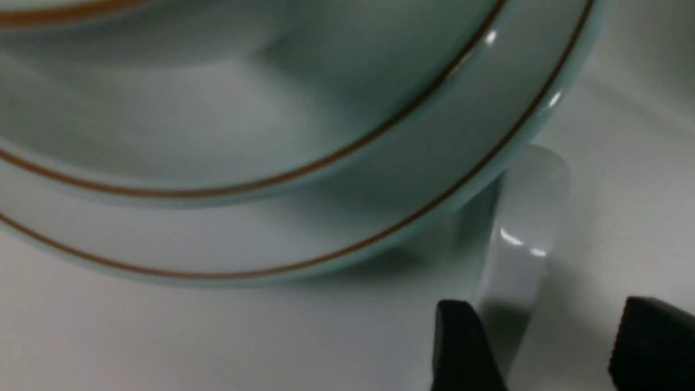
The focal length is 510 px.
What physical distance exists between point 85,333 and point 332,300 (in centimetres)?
7.2

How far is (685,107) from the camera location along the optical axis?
13.5 centimetres

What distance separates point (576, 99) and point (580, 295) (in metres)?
0.054

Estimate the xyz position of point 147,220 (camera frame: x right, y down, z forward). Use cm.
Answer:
(-5.2, 0.6, 13.5)

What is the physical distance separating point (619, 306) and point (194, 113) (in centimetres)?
12.7

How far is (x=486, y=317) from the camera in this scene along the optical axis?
0.143m

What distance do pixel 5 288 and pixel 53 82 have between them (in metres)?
0.062

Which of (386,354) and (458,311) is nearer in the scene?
(458,311)

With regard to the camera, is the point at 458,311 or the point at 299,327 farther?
the point at 299,327

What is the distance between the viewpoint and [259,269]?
0.137 meters

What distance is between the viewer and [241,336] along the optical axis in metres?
0.149

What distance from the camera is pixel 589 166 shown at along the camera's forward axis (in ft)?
0.453

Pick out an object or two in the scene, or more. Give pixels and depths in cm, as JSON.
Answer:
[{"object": "spoon handle", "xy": [525, 230], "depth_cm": 14.0}]

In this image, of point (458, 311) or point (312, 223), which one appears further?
point (312, 223)

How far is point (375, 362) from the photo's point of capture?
0.489 feet

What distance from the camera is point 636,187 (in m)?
0.139

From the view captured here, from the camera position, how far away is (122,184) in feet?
0.432

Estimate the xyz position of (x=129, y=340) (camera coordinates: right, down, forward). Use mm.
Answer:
(-63, 42, 150)
